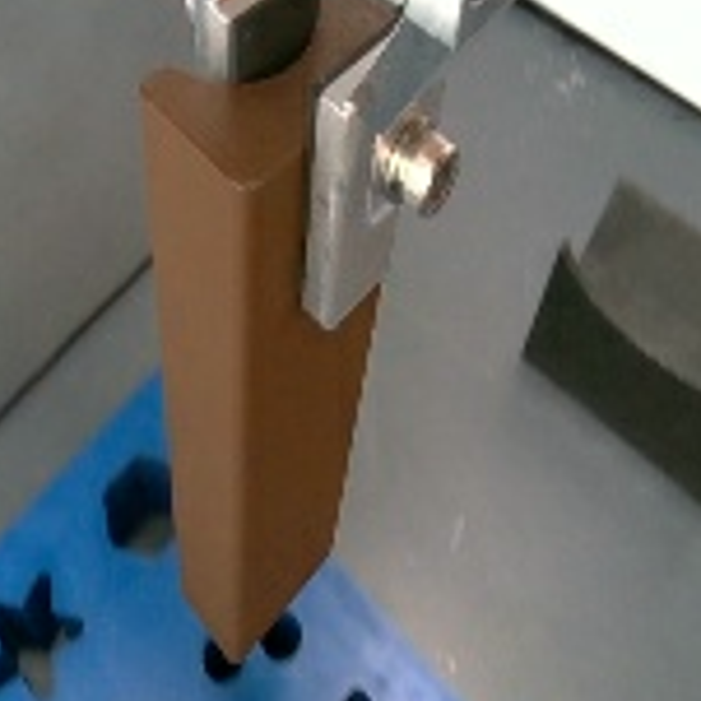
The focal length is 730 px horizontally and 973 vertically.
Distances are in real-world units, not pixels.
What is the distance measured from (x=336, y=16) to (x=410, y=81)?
0.135ft

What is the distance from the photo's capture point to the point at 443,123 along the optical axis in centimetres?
55.1

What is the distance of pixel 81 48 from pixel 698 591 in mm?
418

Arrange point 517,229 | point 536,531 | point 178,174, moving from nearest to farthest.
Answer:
1. point 178,174
2. point 536,531
3. point 517,229

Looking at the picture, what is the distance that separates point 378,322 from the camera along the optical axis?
0.465m

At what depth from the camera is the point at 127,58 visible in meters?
0.450

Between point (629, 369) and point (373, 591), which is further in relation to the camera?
point (629, 369)

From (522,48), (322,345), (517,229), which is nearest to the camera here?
(322,345)

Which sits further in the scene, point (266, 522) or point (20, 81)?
point (20, 81)

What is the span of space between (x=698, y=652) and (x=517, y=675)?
0.307 feet

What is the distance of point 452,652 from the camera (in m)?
0.375

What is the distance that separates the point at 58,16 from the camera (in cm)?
42.0

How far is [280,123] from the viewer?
0.437ft

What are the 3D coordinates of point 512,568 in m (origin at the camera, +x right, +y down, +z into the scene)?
(0.085, 0.088, 0.399)

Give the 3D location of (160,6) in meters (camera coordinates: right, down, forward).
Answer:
(-0.123, -0.167, 0.463)

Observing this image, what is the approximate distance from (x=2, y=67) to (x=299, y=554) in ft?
0.988

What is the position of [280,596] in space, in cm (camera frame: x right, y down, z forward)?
(-2.3, 6.2, 23.9)

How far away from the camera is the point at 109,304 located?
45.1 cm

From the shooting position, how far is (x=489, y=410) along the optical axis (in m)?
0.443

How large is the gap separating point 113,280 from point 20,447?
9.8cm

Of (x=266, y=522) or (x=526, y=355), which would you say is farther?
(x=526, y=355)

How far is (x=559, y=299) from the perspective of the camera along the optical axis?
42.0 centimetres

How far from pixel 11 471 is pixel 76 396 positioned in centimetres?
5.0
